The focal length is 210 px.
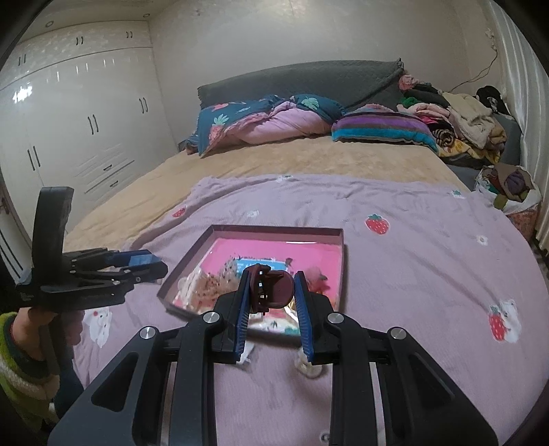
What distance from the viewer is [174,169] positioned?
1246mm

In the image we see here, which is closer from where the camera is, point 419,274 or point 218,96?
point 419,274

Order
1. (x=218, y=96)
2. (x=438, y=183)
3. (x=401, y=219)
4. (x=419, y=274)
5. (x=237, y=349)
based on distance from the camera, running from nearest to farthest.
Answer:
(x=237, y=349) → (x=419, y=274) → (x=401, y=219) → (x=438, y=183) → (x=218, y=96)

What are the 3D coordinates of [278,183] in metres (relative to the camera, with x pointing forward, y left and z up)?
(0.673, -0.018, 0.136)

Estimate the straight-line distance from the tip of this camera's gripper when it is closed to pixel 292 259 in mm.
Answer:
274

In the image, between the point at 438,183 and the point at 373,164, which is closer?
the point at 438,183

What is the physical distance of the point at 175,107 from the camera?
229.0 cm

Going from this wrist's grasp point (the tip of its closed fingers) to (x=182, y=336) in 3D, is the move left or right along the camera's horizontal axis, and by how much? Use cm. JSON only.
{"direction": "left", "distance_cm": 3.4}

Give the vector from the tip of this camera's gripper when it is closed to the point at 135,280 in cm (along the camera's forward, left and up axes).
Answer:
(3.4, 13.1, -1.6)

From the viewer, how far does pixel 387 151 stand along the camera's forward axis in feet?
2.796

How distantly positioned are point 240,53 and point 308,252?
2.355 metres

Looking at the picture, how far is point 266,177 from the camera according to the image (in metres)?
0.720

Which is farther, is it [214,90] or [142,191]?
[214,90]

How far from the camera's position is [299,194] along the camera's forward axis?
23.50 inches

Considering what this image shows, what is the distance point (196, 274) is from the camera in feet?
1.139

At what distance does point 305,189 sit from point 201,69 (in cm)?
237.3

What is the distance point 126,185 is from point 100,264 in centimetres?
240.9

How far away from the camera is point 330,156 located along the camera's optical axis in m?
0.876

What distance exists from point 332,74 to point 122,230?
1978 millimetres

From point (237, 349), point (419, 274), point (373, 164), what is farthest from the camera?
point (373, 164)

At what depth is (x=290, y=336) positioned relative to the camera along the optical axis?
23.9cm

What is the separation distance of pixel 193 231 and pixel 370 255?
0.424 meters

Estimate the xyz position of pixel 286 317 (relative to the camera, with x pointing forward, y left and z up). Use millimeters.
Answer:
(296, -21, -139)

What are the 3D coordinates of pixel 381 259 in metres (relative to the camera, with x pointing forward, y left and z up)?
(0.346, -0.200, -0.062)

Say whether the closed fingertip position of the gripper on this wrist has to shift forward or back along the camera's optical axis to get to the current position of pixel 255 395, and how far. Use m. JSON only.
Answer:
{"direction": "forward", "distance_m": 0.072}

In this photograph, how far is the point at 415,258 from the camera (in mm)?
325

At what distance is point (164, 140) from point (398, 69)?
289.1cm
